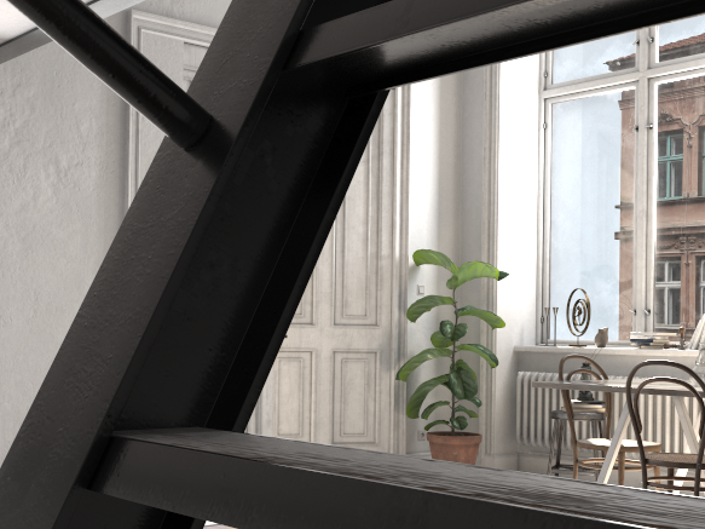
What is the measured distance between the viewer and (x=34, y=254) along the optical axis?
5941 millimetres

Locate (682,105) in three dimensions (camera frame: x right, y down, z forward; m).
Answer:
(2.25, -1.08, 7.66)

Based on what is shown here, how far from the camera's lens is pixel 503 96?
26.9ft

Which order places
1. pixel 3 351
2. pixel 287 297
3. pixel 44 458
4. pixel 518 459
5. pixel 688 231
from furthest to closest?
pixel 518 459
pixel 688 231
pixel 3 351
pixel 287 297
pixel 44 458

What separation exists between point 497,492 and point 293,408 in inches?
288

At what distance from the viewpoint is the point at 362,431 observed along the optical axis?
7761 mm

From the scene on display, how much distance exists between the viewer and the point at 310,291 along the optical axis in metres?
7.69

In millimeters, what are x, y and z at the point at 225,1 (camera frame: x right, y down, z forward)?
(-819, -1683, 6932)

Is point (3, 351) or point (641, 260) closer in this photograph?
point (3, 351)

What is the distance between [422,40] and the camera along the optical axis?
549 mm

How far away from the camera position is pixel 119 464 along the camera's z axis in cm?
48

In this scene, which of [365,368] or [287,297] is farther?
[365,368]

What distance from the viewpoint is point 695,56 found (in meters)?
7.59

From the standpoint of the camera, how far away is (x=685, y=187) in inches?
299

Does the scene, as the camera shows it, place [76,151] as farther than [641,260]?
No

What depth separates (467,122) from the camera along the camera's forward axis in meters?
8.39

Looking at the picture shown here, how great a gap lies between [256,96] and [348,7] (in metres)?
0.11

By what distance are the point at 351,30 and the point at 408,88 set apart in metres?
7.55

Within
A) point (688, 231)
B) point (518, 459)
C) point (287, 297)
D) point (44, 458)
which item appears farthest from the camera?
point (518, 459)

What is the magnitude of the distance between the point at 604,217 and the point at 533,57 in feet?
4.53

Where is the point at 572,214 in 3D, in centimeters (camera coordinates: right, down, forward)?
(164, -37, 826)

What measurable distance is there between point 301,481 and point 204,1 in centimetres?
672

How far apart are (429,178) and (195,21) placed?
7.50 feet
